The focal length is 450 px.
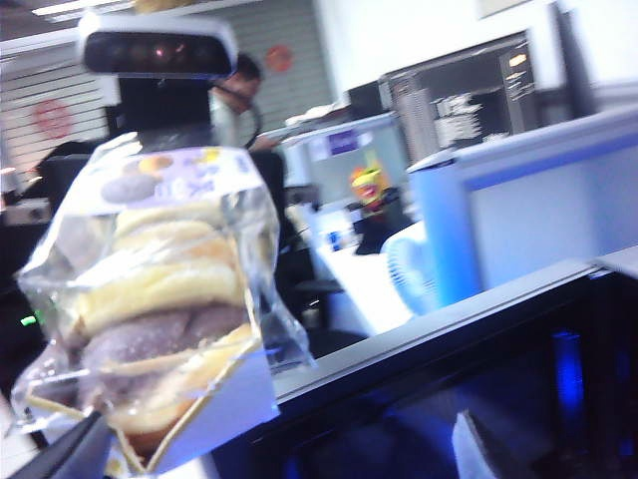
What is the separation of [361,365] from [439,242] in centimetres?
24.4

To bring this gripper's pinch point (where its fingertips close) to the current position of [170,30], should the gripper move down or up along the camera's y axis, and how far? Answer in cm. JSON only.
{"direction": "up", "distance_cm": 13.7}

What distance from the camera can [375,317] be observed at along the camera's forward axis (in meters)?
1.030

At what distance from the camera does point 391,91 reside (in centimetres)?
153.3

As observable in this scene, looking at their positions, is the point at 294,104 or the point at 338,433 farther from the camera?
the point at 294,104

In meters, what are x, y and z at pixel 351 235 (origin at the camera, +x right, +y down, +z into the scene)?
(0.090, -0.010, 1.528)

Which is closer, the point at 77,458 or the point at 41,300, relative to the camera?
the point at 77,458

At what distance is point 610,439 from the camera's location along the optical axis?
1.423 ft

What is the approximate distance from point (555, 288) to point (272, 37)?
292.0 centimetres

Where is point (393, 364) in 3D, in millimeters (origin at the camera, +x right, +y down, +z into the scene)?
(51, 94, 337)

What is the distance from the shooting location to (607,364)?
0.410 metres

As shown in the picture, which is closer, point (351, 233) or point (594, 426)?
point (594, 426)

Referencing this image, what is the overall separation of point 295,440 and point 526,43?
42.16 inches

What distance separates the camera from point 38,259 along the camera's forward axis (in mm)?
128

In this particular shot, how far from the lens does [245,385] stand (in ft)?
0.404

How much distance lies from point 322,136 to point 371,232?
0.391 meters

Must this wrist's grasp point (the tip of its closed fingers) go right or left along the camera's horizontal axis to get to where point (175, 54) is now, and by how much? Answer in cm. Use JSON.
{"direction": "left", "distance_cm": 6.5}

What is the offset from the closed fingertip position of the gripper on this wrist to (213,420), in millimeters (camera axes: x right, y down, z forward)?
(-20, 11, 25)

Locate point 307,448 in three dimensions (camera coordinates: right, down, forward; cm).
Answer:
(-1.2, 15.2, 32.9)

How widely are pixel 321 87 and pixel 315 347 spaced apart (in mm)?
2053

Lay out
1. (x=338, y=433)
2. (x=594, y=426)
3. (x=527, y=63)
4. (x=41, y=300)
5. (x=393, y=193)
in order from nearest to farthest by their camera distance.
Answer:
(x=41, y=300), (x=338, y=433), (x=594, y=426), (x=527, y=63), (x=393, y=193)

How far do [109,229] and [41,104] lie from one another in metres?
3.379

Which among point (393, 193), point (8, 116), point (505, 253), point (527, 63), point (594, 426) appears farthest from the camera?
point (8, 116)

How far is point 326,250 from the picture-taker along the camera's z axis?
1.558 metres

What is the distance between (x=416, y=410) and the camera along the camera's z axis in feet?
1.167

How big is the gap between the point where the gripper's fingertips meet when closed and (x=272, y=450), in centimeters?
25.1

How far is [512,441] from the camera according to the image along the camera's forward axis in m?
0.415
